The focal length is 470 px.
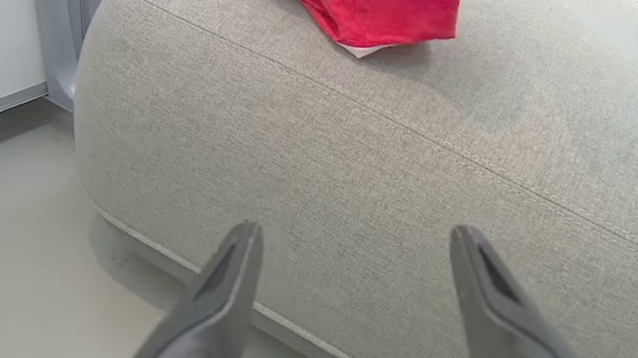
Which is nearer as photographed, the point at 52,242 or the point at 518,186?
the point at 518,186

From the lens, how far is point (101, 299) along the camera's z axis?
519mm

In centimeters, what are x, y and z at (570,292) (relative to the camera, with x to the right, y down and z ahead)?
(16.5, 7.4, 29.6)

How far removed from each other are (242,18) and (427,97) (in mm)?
149

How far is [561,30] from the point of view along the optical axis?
0.464 metres

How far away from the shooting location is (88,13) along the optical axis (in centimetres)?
66.7

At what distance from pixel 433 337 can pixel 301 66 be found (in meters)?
0.222

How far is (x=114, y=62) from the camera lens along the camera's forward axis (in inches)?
15.15

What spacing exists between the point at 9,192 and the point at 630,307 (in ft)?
2.209

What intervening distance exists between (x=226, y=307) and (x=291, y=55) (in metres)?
0.289

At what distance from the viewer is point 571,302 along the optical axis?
296 mm

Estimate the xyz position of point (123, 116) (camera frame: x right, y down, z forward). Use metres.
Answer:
(-0.156, -0.050, 0.390)

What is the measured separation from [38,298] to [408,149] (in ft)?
1.413

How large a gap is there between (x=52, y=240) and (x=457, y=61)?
1.624ft

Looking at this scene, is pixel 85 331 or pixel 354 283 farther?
pixel 85 331

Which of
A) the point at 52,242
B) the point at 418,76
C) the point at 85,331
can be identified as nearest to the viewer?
the point at 418,76

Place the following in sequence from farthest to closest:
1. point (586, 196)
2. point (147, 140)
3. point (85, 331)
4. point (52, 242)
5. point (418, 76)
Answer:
1. point (52, 242)
2. point (85, 331)
3. point (147, 140)
4. point (418, 76)
5. point (586, 196)

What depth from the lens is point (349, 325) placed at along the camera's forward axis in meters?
0.381

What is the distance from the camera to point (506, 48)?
389mm

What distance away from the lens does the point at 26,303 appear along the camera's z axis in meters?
0.495

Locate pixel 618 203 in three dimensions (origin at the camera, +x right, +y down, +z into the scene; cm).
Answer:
(19.8, 1.6, 29.9)

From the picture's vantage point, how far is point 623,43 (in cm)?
51.3

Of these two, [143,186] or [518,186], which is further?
[143,186]
